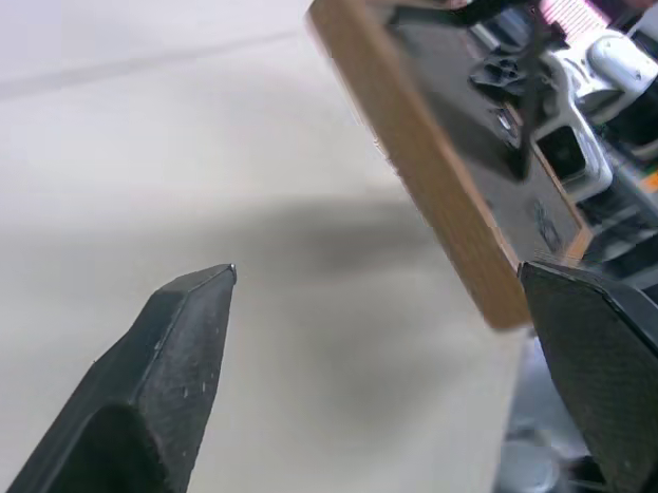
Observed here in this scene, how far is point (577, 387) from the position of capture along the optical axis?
3.03 inches

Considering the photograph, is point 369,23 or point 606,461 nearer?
point 606,461

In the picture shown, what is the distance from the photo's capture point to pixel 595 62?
0.274 m

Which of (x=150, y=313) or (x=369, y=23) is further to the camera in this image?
(x=369, y=23)

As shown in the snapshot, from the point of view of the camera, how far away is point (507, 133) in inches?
9.06

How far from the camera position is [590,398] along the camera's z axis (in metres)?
0.073

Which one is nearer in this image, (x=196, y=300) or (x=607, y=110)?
(x=196, y=300)

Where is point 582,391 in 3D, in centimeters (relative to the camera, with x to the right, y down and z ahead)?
(4.7, 2.7, 7.6)

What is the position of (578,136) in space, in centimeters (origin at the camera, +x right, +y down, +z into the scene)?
(15.2, -6.7, 25.1)

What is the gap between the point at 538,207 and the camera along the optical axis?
214mm

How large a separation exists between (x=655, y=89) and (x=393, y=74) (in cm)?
23.1

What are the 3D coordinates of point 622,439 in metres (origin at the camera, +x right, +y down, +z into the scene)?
(0.047, 0.031, 0.066)

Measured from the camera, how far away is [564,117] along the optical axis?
9.85 inches

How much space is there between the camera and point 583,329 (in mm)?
75

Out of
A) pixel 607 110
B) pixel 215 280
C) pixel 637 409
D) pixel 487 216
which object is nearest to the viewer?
pixel 637 409

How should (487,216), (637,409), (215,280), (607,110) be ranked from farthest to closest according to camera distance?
(607,110) → (487,216) → (215,280) → (637,409)

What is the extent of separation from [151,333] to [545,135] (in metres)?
0.270

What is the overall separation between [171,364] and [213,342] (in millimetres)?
20

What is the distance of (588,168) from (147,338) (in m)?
0.276

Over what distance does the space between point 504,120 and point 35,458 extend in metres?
0.249

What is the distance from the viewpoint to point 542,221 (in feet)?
0.688

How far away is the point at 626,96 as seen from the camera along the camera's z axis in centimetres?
27.7
